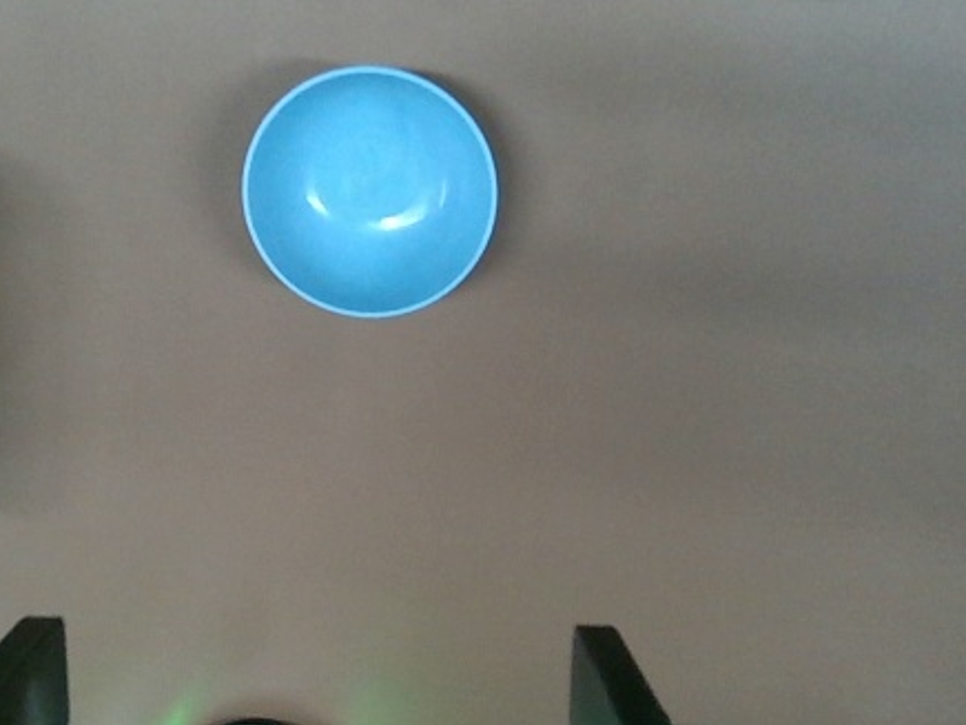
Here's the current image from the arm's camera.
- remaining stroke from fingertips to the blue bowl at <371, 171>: 33.4 cm
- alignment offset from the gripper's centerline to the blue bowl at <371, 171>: right by 0.8 cm, then up by 13.2 cm
